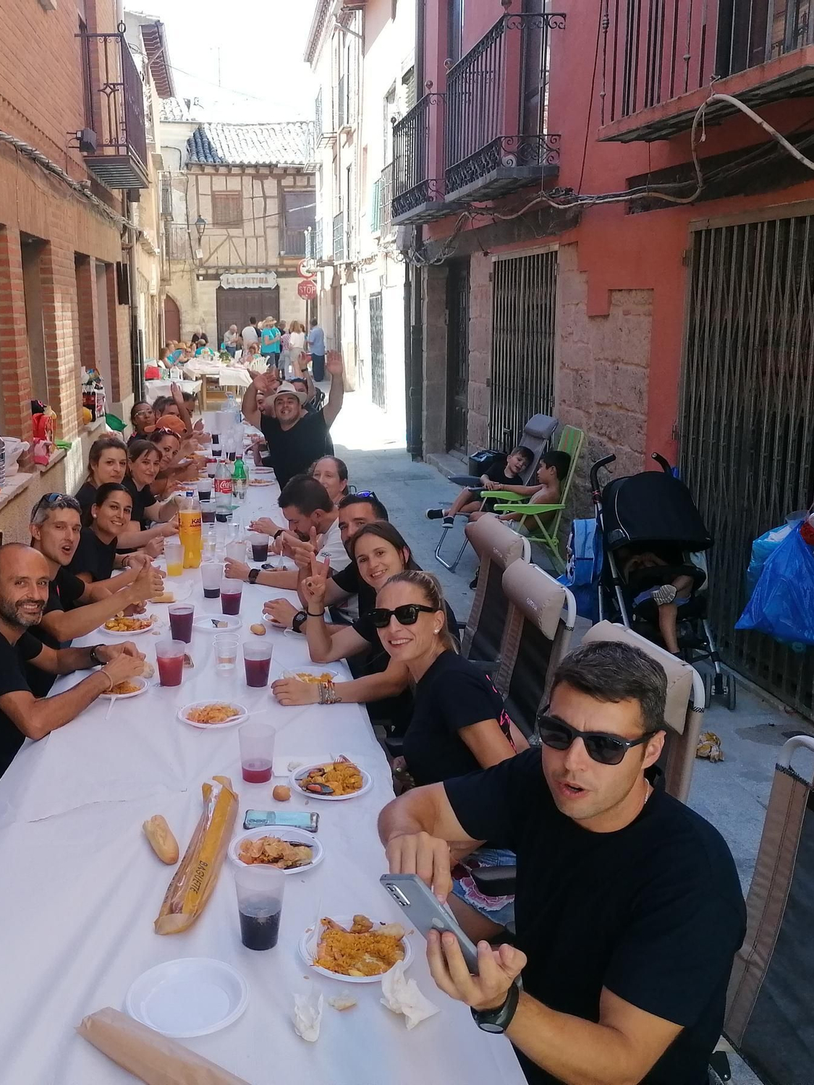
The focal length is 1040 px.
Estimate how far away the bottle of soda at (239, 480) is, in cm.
810.9
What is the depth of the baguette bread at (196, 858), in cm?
242.6
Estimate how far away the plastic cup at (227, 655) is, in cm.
402.0
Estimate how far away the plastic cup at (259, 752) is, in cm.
288.7
